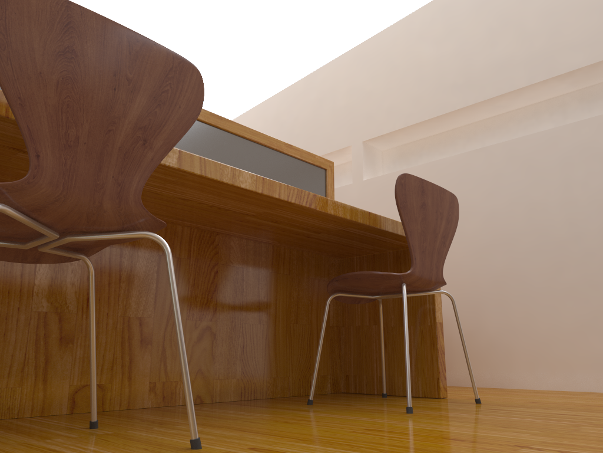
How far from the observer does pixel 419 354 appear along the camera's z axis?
76.2 inches

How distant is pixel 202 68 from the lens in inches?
198

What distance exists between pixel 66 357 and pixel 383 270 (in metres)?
1.21

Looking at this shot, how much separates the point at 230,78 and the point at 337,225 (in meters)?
3.35

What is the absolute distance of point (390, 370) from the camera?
2.01 meters

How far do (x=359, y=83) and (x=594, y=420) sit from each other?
2610mm

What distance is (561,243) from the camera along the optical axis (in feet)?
7.83

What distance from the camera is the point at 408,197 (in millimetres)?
1575

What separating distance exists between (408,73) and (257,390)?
2.16m

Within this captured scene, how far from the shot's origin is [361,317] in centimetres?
214

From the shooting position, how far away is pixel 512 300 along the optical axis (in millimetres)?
2497

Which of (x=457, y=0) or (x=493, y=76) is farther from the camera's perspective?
(x=457, y=0)

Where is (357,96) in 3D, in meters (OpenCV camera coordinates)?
(0.37, -0.85, 3.41)

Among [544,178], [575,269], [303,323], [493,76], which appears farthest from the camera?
[493,76]

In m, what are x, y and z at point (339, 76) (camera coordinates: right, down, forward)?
(0.26, -1.02, 3.56)

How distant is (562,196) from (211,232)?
5.42ft

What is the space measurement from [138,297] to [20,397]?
40 centimetres

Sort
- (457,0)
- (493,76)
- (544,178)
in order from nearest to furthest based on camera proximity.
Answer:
(544,178), (493,76), (457,0)

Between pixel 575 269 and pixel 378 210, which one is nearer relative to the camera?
pixel 575 269

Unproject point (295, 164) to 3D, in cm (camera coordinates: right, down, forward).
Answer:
(-2, -27, 224)

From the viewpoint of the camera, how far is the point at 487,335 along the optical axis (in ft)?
8.36

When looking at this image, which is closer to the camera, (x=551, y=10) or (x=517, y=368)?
(x=517, y=368)

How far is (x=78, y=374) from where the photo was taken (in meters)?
1.39
